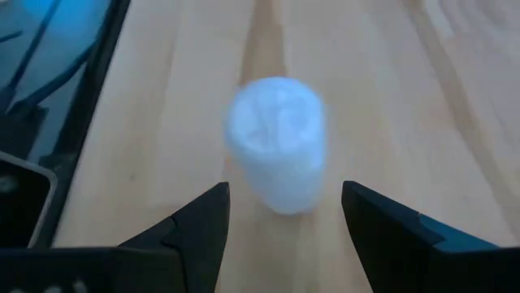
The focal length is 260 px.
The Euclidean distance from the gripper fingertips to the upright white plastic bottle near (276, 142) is 3.1 cm.
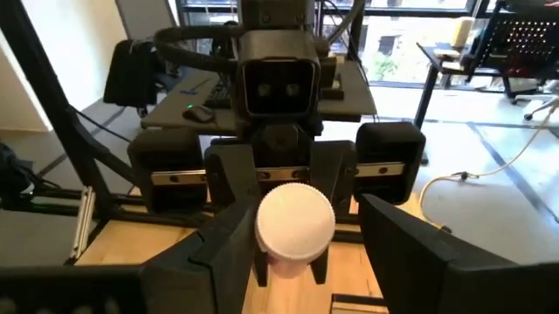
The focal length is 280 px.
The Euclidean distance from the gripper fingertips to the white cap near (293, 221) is 1.7 cm.
